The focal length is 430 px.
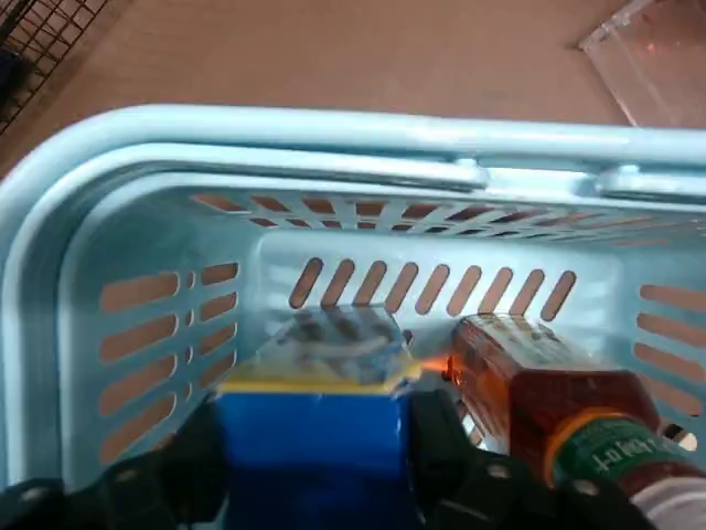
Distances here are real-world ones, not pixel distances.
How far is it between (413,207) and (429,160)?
3.9cm

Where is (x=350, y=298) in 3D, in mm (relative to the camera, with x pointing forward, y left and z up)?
(294, 4, -20)

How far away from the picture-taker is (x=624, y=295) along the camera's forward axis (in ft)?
0.925

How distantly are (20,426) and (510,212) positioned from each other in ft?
0.555

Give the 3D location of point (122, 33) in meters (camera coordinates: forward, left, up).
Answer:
(0.283, 0.156, 0.158)

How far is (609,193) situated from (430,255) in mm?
171

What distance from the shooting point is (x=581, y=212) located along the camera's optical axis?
0.145m

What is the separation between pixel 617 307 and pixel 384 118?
0.252 metres

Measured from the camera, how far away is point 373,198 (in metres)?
0.139

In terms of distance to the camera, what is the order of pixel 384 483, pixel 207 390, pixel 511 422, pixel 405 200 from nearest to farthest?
pixel 384 483 < pixel 405 200 < pixel 511 422 < pixel 207 390

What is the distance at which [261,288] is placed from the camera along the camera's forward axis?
292mm

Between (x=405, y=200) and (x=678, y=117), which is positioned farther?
(x=678, y=117)

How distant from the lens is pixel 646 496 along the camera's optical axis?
11.4cm

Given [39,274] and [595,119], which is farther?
[595,119]

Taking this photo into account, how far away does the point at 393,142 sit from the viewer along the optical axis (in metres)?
0.113

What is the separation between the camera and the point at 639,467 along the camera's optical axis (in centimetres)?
12.4

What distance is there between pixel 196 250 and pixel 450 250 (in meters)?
0.164

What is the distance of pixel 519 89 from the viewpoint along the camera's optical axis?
28.4 centimetres

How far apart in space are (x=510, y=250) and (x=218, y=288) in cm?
19.0

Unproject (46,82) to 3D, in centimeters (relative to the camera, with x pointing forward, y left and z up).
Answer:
(28.6, 20.9, 12.6)

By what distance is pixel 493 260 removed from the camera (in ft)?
0.955

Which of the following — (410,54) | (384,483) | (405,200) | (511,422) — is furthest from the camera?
(410,54)

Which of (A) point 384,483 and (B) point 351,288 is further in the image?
(B) point 351,288
